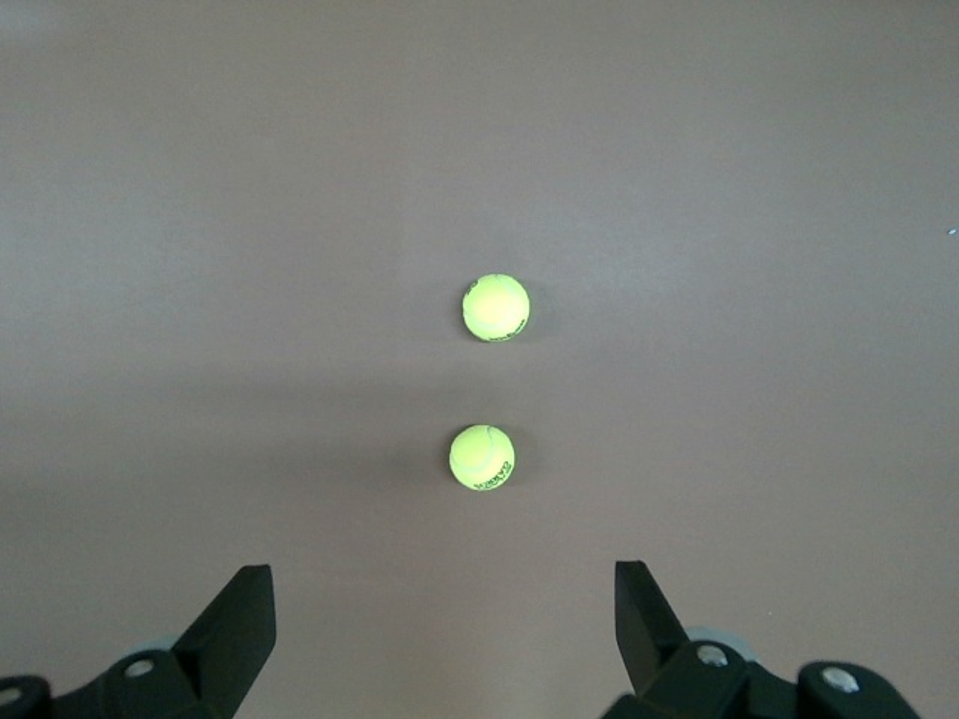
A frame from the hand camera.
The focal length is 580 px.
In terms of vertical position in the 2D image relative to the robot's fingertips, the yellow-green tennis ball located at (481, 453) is further up.
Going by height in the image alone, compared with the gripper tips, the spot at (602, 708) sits lower.
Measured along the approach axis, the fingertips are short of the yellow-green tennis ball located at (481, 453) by 0.403 m.
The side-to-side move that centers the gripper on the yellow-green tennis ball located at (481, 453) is 0.013 m to the right.
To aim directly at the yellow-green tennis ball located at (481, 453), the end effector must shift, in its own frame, down.
